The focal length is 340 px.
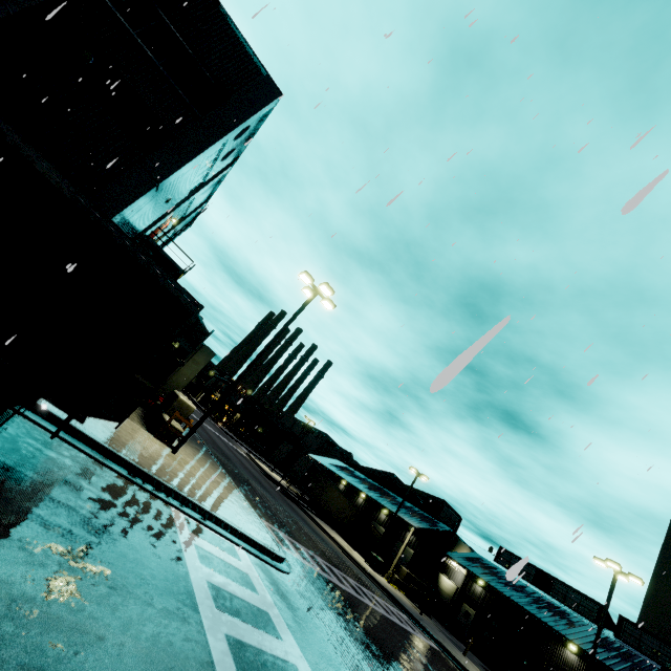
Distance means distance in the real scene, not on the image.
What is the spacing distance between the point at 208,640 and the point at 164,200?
1808 cm

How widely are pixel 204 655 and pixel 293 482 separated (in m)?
39.5

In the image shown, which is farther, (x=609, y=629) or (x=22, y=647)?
(x=609, y=629)

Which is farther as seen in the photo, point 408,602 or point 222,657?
point 408,602

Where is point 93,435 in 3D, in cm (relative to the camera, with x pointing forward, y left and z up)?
(873, 629, -260)

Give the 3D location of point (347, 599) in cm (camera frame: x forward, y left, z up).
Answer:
(1444, -52, -1135)

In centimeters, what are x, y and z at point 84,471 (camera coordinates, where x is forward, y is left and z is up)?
(732, 548, -296)

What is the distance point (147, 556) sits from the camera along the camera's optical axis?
6.11 metres

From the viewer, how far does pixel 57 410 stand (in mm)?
8516

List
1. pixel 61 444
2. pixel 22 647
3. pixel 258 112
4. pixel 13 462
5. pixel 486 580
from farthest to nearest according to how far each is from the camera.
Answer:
pixel 486 580 → pixel 258 112 → pixel 61 444 → pixel 13 462 → pixel 22 647

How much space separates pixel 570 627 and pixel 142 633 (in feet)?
130

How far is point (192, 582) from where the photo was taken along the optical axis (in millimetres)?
6434

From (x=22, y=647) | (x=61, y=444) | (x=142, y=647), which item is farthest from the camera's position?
(x=61, y=444)

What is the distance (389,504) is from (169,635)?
3962 cm

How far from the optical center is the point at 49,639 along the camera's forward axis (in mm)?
3428

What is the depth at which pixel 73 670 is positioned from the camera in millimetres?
3320

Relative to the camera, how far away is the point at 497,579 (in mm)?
34281

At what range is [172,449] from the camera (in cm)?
1378

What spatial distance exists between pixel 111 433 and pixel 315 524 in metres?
27.2

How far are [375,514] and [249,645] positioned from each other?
1763 inches

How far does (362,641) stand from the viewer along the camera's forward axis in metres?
10.7

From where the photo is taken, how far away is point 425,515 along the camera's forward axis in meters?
40.5

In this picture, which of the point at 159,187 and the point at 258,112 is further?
the point at 258,112
